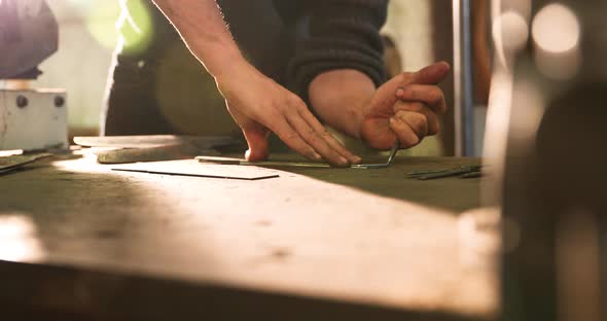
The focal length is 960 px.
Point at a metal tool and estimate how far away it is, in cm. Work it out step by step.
Location: (300, 164)
Opposite edges: (198, 159), (393, 159)
Size in pixels = 393 − 198 = 195 px
Real size ≈ 23.0 cm
Depth = focal length × real size ÷ size in pixels = 960 × 23.0 ÷ 195 = 113.2 cm
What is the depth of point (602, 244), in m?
0.57
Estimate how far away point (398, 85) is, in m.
1.17
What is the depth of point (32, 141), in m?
1.38
